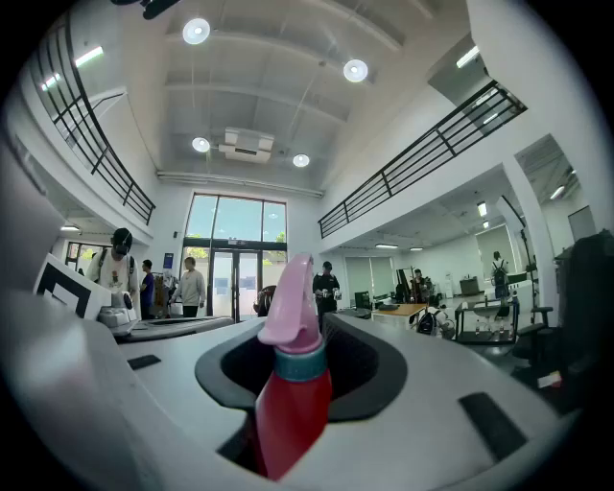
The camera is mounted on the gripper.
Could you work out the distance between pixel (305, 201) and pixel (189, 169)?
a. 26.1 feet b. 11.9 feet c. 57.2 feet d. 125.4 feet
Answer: b
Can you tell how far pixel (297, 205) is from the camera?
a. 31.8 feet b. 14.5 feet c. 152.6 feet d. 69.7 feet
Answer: b
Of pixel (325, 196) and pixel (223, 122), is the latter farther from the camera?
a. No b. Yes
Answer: a
